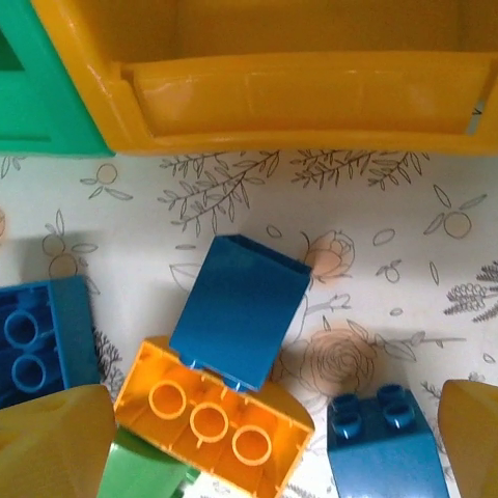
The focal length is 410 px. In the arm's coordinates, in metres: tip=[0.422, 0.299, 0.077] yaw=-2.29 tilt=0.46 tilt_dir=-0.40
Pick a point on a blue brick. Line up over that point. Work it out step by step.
Blue brick: at (240, 311)
Going straight down, the gripper lands at: (298, 342)
Error right in the picture ≈ -0.014 m
Error up in the picture ≈ 0.017 m
Picture right, in the arm's axes = (cos(yaw), sin(yaw)) = (cos(-2.29), sin(-2.29)) = (-0.659, -0.752)
Picture up, in the arm's axes = (-sin(yaw), cos(yaw)) = (0.752, -0.659)
Move = error right * picture right + error up * picture up = -0.014 * (-0.659, -0.752) + 0.017 * (0.752, -0.659) = (0.022, -0.001) m
Goal = tip + move = (0.422, 0.299) + (0.022, -0.001) = (0.444, 0.298) m
Distance to move = sqrt(0.022^2 + (-0.001)^2) = 0.022 m
Lined up to begin with (within 0.02 m)? 0.022 >= 0.02, so no
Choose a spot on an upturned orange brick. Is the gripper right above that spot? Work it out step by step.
Upturned orange brick: at (212, 426)
Going straight down, the gripper lands at: (298, 342)
Error right in the picture ≈ -0.029 m
Error up in the picture ≈ -0.025 m
Picture right, in the arm's axes = (cos(yaw), sin(yaw)) = (cos(-2.29), sin(-2.29)) = (-0.659, -0.752)
Picture up, in the arm's axes = (-sin(yaw), cos(yaw)) = (0.752, -0.659)
Move = error right * picture right + error up * picture up = -0.029 * (-0.659, -0.752) + (-0.025) * (0.752, -0.659) = (0.000, 0.038) m
Goal = tip + move = (0.422, 0.299) + (0.000, 0.038) = (0.422, 0.337) m
Distance to move = sqrt(0.000^2 + 0.038^2) = 0.038 m
Lined up (within 0.02 m)? 0.038 >= 0.02, so no
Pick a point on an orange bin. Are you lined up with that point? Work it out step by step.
Orange bin: at (310, 93)
Going straight down, the gripper lands at: (298, 342)
Error right in the picture ≈ 0.008 m
Error up in the picture ≈ 0.076 m
Picture right, in the arm's axes = (cos(yaw), sin(yaw)) = (cos(-2.29), sin(-2.29)) = (-0.659, -0.752)
Picture up, in the arm's axes = (-sin(yaw), cos(yaw)) = (0.752, -0.659)
Move = error right * picture right + error up * picture up = 0.008 * (-0.659, -0.752) + 0.076 * (0.752, -0.659) = (0.052, -0.056) m
Goal = tip + move = (0.422, 0.299) + (0.052, -0.056) = (0.474, 0.243) m
Distance to move = sqrt(0.052^2 + (-0.056)^2) = 0.076 m
Lined up (within 0.02 m)? 0.076 >= 0.02, so no
